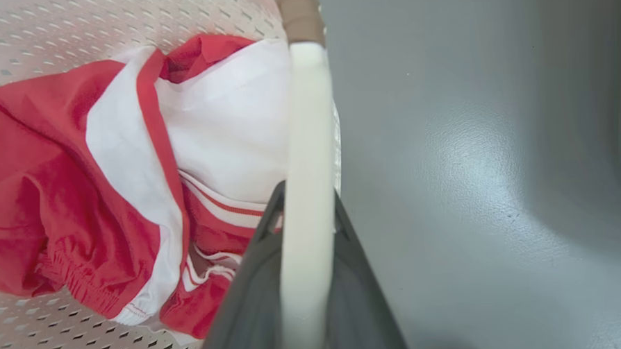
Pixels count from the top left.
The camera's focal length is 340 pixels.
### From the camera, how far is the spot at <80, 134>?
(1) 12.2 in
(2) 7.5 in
2

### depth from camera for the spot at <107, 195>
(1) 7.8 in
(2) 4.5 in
1

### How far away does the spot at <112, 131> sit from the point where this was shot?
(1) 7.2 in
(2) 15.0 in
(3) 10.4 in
1

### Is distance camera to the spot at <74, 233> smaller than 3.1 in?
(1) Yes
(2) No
2

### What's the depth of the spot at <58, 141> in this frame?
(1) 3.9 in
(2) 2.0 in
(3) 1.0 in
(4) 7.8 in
4

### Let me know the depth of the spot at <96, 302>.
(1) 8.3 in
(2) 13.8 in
1

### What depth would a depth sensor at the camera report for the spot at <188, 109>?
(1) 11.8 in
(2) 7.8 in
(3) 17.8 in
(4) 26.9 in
2

